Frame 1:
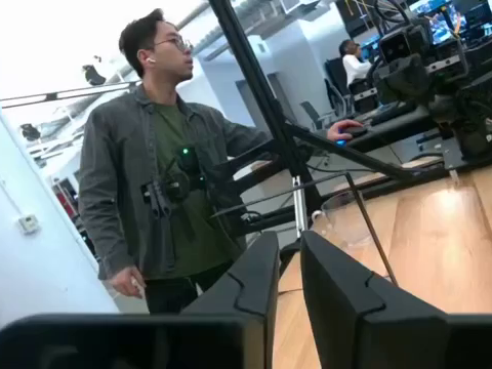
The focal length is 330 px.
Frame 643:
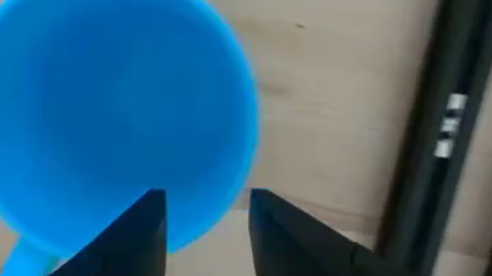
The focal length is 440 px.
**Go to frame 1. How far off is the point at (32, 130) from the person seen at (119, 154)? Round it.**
12 feet.

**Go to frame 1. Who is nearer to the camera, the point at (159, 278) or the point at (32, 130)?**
The point at (159, 278).

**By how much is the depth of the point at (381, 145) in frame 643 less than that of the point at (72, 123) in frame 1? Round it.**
13 feet.

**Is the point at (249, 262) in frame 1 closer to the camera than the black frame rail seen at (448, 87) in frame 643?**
Yes.

